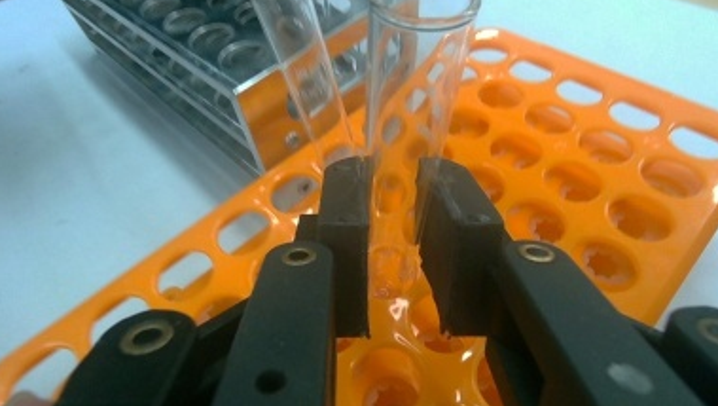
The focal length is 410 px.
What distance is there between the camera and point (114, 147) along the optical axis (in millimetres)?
248

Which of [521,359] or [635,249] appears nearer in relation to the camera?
[521,359]

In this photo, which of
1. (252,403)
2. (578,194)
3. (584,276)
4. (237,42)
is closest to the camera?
(252,403)

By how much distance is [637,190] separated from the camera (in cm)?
13.2

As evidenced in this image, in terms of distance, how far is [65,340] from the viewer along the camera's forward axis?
0.395 ft

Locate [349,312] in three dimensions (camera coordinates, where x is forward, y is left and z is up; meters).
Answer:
(0.083, 0.002, -0.022)

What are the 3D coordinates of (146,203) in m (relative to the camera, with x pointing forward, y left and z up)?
(0.218, 0.112, 0.000)

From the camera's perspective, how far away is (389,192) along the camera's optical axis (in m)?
0.086

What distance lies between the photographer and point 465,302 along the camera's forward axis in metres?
0.081

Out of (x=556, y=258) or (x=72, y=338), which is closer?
(x=556, y=258)

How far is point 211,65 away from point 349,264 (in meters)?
0.118

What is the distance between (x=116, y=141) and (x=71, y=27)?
0.181 m

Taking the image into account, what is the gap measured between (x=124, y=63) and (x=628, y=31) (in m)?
0.336

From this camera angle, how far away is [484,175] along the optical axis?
0.476 feet

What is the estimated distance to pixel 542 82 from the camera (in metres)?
0.171

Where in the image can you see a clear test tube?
(419, 74)

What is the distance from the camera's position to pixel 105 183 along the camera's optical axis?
9.06 inches

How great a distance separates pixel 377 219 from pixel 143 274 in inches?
3.38
